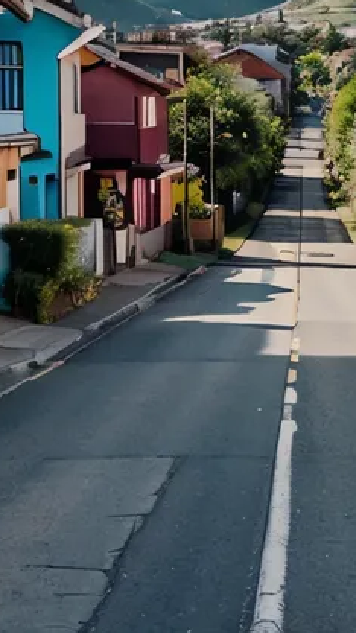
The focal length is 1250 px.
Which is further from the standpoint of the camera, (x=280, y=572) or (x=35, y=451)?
(x=35, y=451)

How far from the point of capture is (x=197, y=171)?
59.4 metres

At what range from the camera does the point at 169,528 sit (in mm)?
9357

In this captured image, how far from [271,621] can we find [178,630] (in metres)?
0.54

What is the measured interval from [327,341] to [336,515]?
14.5 m

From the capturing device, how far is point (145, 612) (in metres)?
7.46

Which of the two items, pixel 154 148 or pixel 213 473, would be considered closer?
pixel 213 473

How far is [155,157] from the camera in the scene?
49458 mm

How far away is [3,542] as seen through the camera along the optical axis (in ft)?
29.9

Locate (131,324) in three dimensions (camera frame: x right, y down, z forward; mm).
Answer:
(-1011, 175, 27424)

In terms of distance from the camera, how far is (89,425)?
45.8 feet

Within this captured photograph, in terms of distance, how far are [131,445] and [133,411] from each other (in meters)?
2.18

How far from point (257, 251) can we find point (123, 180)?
18.1m

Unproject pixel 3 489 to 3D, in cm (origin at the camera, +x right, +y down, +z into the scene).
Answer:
(-147, 145, 1080)

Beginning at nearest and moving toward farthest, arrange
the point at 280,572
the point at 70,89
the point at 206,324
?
the point at 280,572 → the point at 206,324 → the point at 70,89

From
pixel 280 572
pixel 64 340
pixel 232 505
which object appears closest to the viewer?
pixel 280 572

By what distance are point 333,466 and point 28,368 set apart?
8.43m

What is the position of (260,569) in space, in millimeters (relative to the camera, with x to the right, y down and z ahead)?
(541, 1637, 8250)

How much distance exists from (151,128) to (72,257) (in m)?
21.9

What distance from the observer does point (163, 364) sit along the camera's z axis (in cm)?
1985

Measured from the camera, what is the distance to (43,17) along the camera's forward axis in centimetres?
3402

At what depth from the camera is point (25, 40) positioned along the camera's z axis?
111 ft

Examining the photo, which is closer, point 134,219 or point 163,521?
point 163,521
